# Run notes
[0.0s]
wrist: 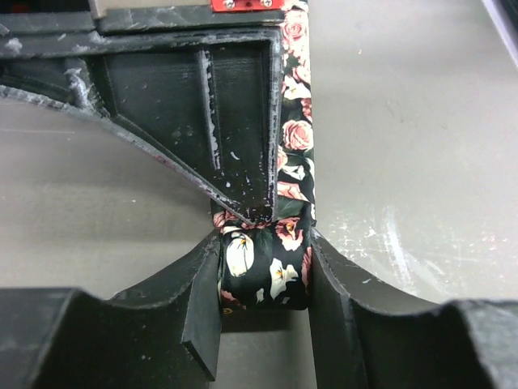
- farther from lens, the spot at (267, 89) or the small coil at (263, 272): the small coil at (263, 272)
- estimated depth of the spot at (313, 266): 11.2 centimeters
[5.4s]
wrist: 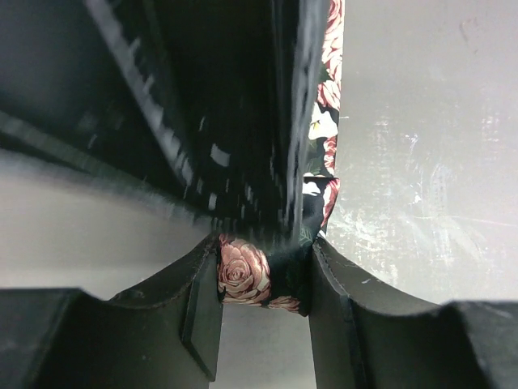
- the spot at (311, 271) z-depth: 11.2 centimeters
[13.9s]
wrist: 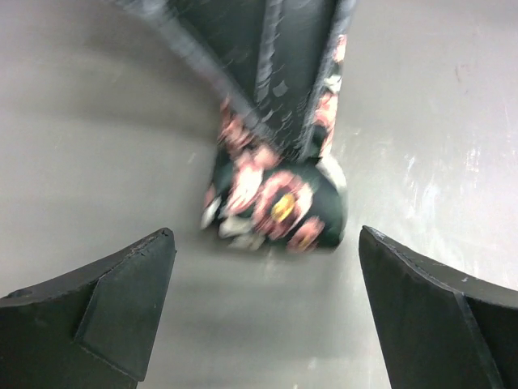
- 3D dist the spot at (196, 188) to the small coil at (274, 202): 4.7 centimeters
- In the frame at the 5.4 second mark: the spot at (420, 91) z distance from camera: 15.5 centimeters
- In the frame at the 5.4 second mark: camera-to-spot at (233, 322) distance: 15.1 centimeters
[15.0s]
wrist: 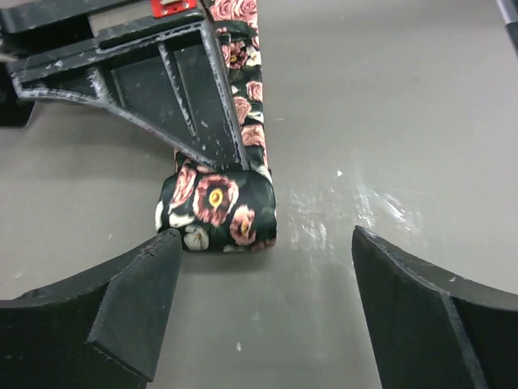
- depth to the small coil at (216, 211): 14.1 centimeters
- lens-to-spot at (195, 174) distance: 15.2 centimeters
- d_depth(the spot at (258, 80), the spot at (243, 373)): 6.0 centimeters
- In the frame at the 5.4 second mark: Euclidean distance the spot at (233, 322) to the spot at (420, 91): 14.5 centimeters
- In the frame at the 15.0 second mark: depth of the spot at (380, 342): 11.2 centimeters
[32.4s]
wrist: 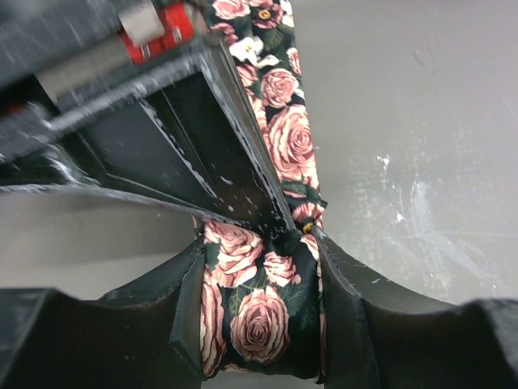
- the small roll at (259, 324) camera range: 10.5 centimeters
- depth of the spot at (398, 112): 16.1 centimeters
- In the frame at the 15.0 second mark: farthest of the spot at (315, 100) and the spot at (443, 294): the spot at (315, 100)
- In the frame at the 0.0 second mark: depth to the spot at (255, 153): 10.4 centimeters
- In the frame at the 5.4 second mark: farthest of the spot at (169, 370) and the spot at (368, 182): the spot at (368, 182)
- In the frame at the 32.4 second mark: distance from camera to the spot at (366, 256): 14.8 centimeters
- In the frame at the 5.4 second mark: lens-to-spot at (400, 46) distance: 15.6 centimeters
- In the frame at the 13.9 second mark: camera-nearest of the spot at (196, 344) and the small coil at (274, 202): the small coil at (274, 202)
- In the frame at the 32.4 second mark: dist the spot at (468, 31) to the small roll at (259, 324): 18.1 centimeters
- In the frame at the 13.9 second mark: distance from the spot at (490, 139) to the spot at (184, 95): 17.9 centimeters
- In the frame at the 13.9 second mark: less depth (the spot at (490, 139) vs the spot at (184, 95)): the spot at (184, 95)
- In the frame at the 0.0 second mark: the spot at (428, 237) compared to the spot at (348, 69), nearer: the spot at (428, 237)
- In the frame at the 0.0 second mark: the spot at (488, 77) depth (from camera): 22.0 centimeters
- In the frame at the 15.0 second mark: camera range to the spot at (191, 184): 14.9 centimeters
